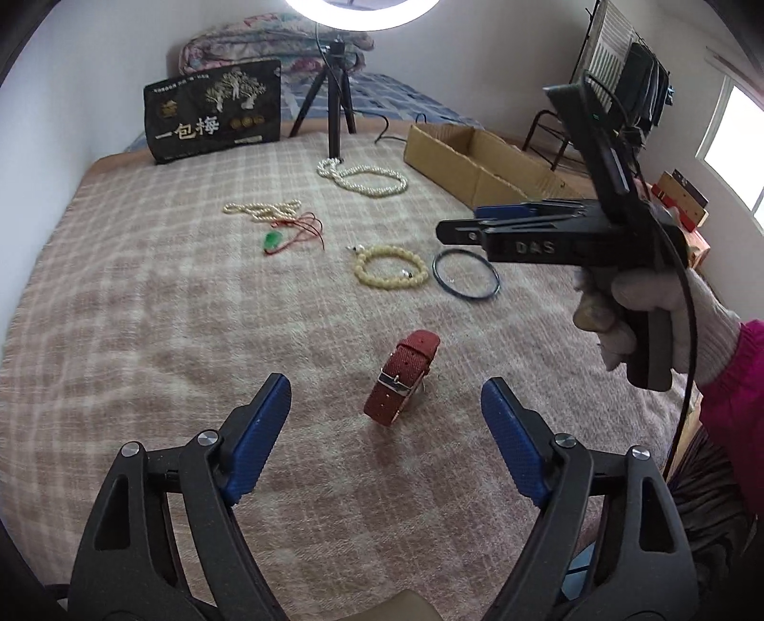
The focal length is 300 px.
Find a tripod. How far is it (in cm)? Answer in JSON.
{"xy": [335, 63], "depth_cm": 33.1}
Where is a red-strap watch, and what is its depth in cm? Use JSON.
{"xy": [407, 365], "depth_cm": 15.4}
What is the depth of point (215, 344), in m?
0.190
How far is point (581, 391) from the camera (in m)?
0.215
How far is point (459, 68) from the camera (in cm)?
136.7
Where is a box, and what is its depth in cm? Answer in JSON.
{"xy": [471, 162], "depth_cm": 32.0}
